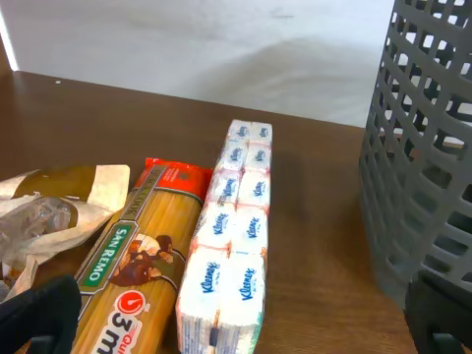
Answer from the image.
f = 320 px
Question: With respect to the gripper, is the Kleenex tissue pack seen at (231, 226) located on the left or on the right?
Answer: Pretty sure it's left.

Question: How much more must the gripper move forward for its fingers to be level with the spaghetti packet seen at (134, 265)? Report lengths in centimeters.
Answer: Still 12.6cm.

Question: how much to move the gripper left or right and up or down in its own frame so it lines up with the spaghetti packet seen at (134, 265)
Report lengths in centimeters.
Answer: The sideways and vertical offset from the gripper's axis to the spaghetti packet seen at (134, 265) is 9.4cm to the left and 10.3cm down.

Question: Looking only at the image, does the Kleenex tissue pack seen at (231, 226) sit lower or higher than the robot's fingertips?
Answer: In the image, the Kleenex tissue pack seen at (231, 226) appears higher than the robot's fingertips.

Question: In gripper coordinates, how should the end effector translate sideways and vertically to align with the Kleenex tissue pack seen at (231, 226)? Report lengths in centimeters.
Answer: Move the gripper 1.6cm to the left and 7.2cm down.

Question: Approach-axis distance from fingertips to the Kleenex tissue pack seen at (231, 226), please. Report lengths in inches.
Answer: Looks like 5.4in.

